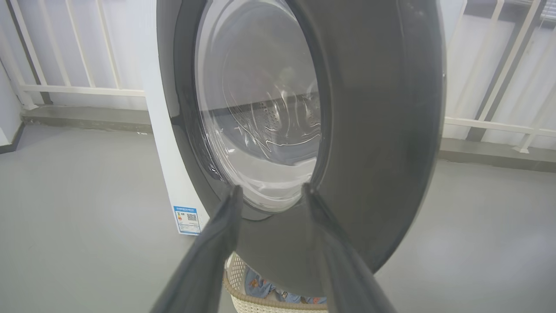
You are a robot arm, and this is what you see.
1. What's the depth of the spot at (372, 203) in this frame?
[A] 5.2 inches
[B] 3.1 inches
[A]
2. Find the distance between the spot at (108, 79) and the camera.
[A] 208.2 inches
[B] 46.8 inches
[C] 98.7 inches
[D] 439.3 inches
[B]
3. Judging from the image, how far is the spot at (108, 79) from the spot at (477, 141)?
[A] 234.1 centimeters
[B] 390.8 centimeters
[A]
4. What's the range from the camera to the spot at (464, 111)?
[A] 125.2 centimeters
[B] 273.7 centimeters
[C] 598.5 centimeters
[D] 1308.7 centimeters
[A]
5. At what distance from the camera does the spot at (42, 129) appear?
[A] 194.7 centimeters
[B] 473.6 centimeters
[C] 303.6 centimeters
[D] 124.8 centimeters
[D]
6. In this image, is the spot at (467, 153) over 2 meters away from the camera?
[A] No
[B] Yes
[A]
